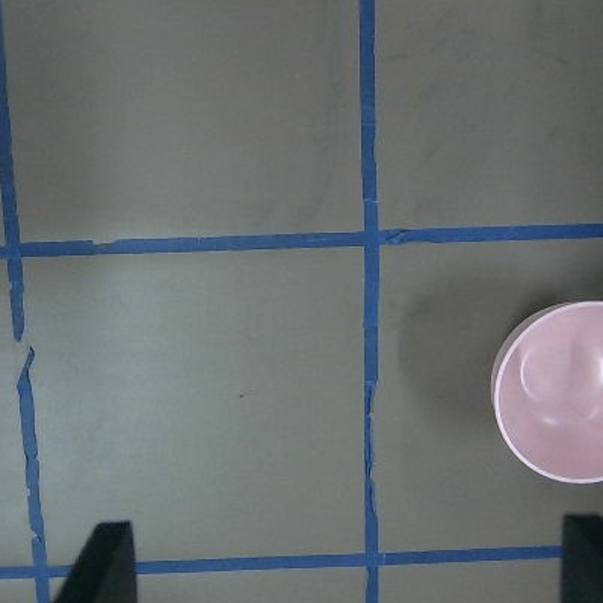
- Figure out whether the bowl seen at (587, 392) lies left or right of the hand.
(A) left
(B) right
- (B) right
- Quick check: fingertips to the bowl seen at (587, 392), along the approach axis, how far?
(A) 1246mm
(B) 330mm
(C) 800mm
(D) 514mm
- (B) 330mm
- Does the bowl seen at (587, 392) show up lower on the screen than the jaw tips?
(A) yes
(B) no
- (B) no
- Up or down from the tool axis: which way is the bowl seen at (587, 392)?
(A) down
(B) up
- (A) down
